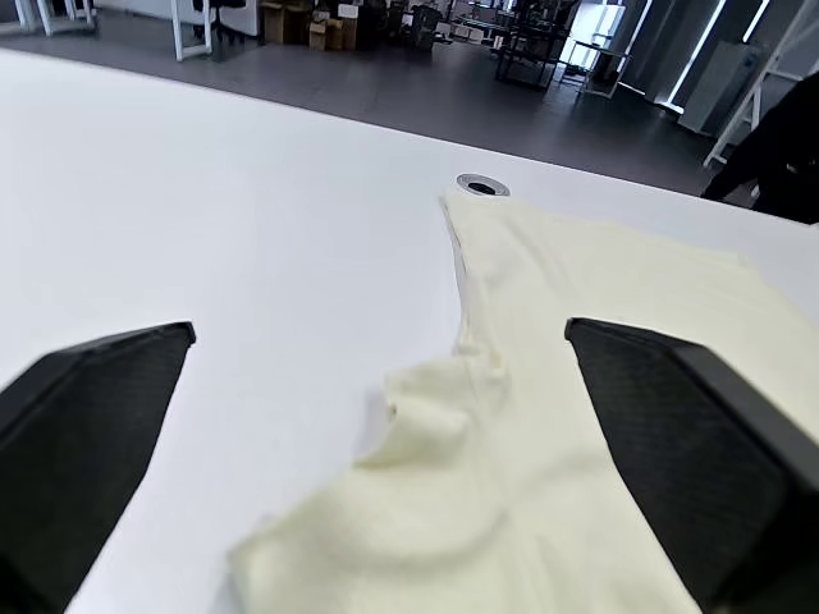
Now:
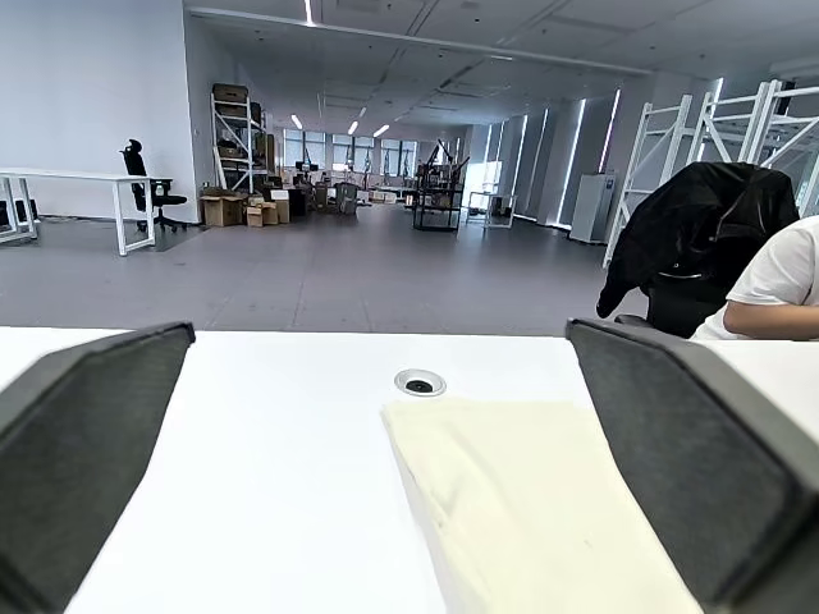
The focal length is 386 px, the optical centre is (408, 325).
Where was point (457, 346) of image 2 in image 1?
[528, 169]
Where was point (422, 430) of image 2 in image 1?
[479, 219]
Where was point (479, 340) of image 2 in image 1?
[553, 170]
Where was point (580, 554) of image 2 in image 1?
hidden
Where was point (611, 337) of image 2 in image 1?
on the gripper
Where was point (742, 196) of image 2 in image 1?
out of view
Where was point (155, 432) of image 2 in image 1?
on the gripper
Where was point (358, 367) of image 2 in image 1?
[420, 162]
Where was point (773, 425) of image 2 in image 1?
on the gripper
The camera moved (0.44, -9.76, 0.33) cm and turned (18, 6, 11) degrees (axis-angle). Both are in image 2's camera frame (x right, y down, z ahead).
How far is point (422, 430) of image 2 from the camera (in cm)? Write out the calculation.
In image 1: (479, 219)
Lens distortion: small
With the camera's turn undone = (479, 219) rotated by (-18, -6, -11) degrees = (427, 336)
Parallax in y = 336 - 430 = -94 px
Pixels from centre = 336 - 325 = 11 px
Depth = (focal length * move down - pixels from centre * move ahead) / parallax = (386 * (-9.76) - 11 * 0.33) / (-94) = (-3767.36 - 3.63) / (-94) = -3770.99 / (-94) = 40.1 cm
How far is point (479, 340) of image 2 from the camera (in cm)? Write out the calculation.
In image 1: (553, 170)
Lens distortion: small
With the camera's turn undone = (553, 170) rotated by (-18, -6, -11) degrees = (482, 283)
Parallax in y = 283 - 340 = -57 px
Pixels from centre = 283 - 325 = -42 px
Depth = (focal length * move down - pixels from centre * move ahead) / parallax = (386 * (-9.76) - (-42) * 0.33) / (-57) = (-3767.36 - (-13.86)) / (-57) = -3753.5 / (-57) = 65.9 cm
